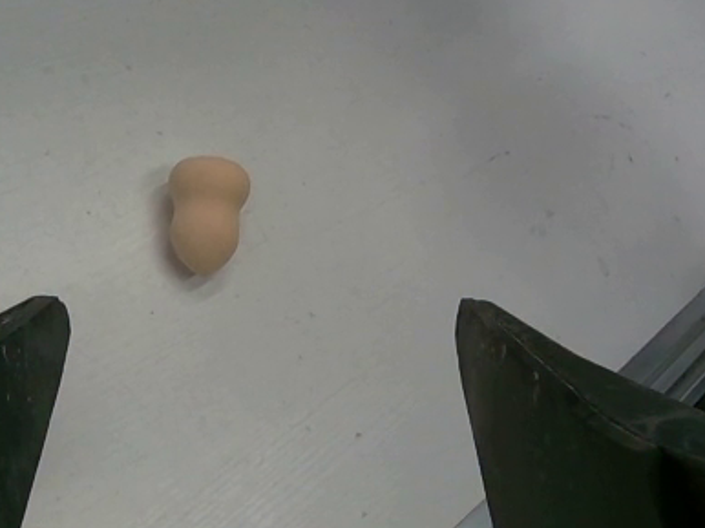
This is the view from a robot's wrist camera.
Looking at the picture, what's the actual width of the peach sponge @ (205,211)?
It measures about 0.032 meters.
